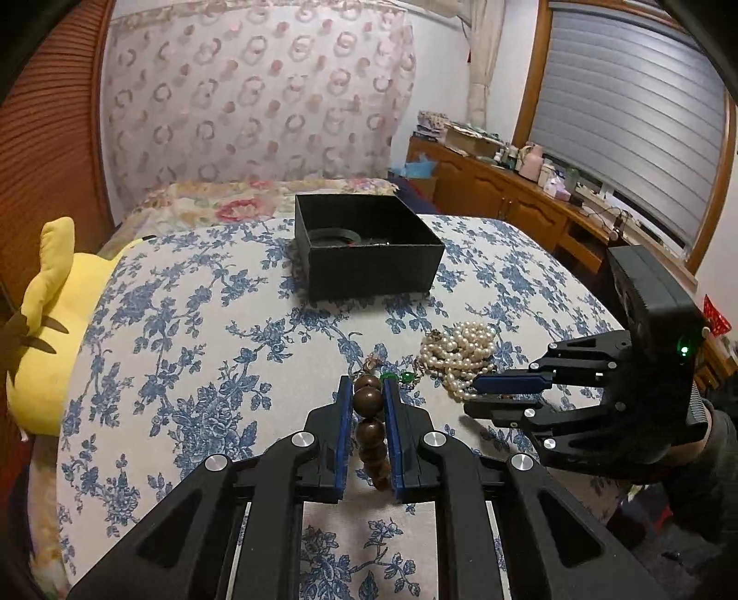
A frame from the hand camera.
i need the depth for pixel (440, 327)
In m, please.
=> 0.26
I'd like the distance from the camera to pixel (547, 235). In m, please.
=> 1.21
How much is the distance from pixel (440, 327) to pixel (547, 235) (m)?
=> 1.34
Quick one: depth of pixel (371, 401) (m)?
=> 0.11
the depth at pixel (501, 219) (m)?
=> 1.45
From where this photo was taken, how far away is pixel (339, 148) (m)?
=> 1.91
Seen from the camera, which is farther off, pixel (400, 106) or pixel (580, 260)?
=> pixel (400, 106)
